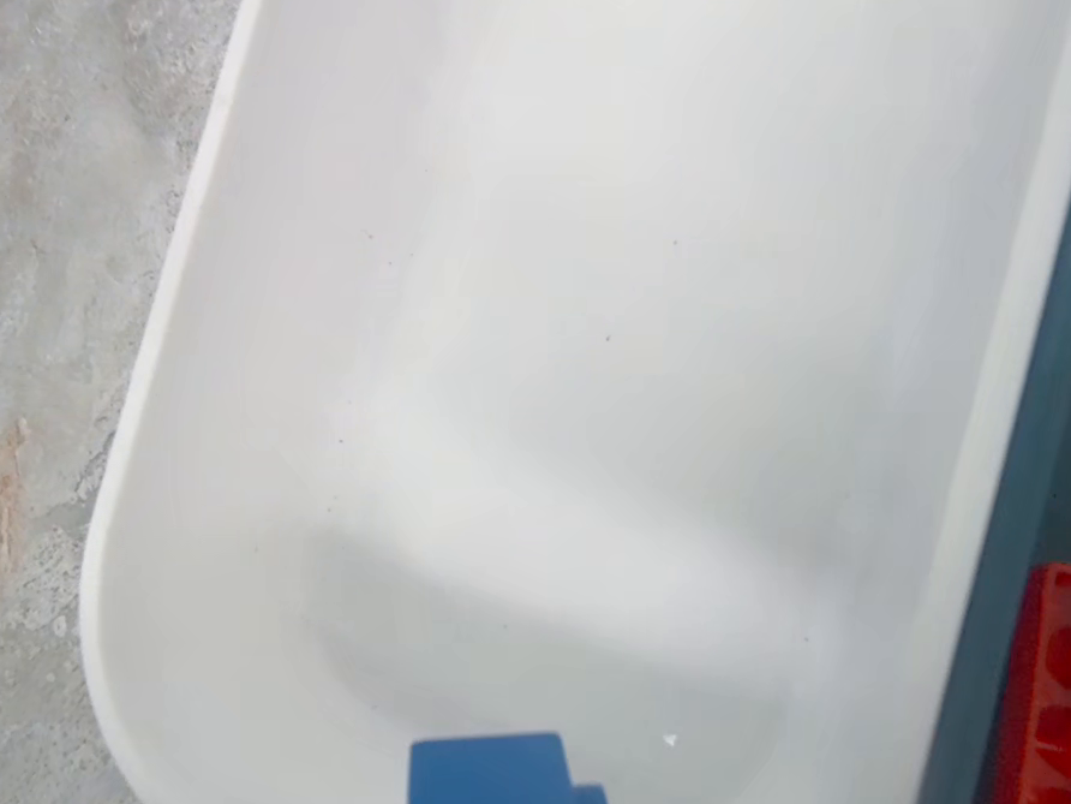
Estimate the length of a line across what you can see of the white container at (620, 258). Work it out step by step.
Actual span ≈ 16.2 cm
Opposite edges: (183, 204), (1018, 415)
Apparent span = √((1018 - 183)² + (415 - 204)²) = 861 px
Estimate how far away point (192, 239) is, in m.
0.17
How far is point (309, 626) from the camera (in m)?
0.22
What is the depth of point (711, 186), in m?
0.20
